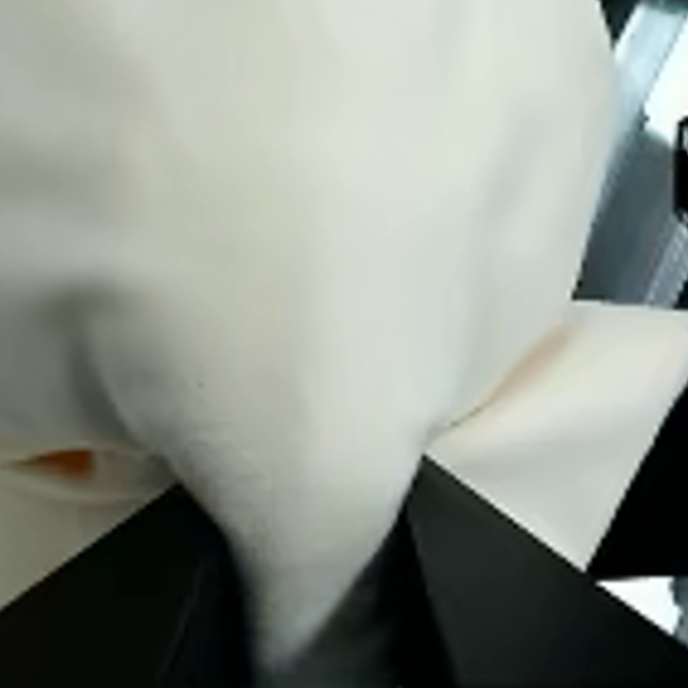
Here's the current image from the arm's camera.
Depth to pixel (680, 176), please. Roughly is fine. Tell me briefly. 25 inches from the camera.
Quick one: depth of pixel (680, 201)? Roughly is fine. Tell me briefly. About 25 inches from the camera.
How far does pixel (627, 196) lie from the point of view of this shot? Roughly is fine. Tell me briefly. 25 inches.
the depth at pixel (632, 254)? Roughly is fine. Tell me briefly. 25 inches or so.
Can you estimate how far pixel (680, 176) is from pixel (656, 138)? Roughly is fine. Tell me briefly. Roughly 1 inch.
